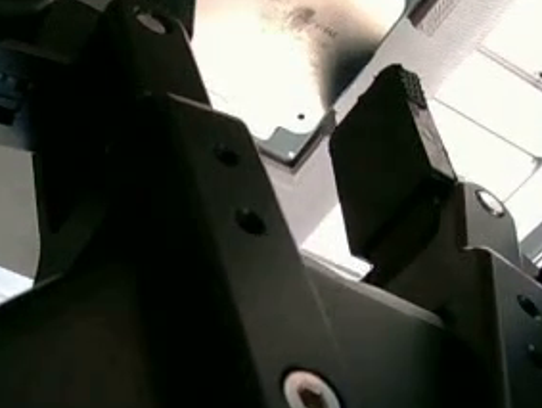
Operator: Tell me the distance from the camera to point (158, 4). Give it in cm. Digits only.
Robot: 12
Operator: What's the z-distance of point (493, 115) from the camera, in cm? Digits only.
Robot: 19
Operator: How far into the scene is point (83, 341), counting from the camera, in cm? Digits only.
Robot: 7
Operator: From where this photo was taken, how far away is point (75, 380), in cm? Digits only.
Robot: 7
